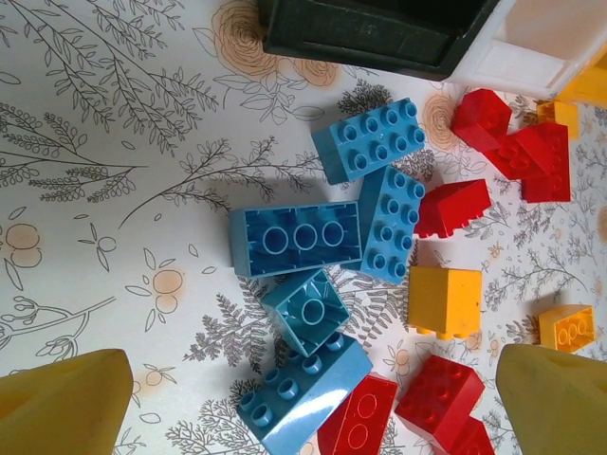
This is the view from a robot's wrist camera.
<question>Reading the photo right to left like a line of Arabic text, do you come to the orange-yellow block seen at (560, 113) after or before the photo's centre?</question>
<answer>before</answer>
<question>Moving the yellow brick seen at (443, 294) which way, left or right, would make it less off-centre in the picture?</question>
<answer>left</answer>
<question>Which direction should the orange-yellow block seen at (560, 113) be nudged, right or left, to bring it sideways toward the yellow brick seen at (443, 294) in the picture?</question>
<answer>left</answer>
